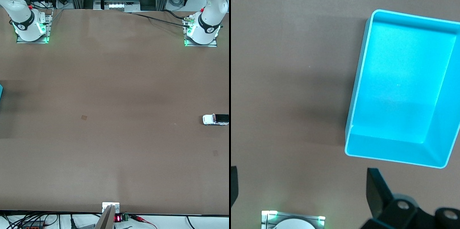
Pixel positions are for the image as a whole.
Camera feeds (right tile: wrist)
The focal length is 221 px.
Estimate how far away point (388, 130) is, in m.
0.590
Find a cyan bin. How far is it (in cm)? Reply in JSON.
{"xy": [418, 103], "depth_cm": 56.8}
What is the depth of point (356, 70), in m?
0.548
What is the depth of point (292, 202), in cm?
65.8
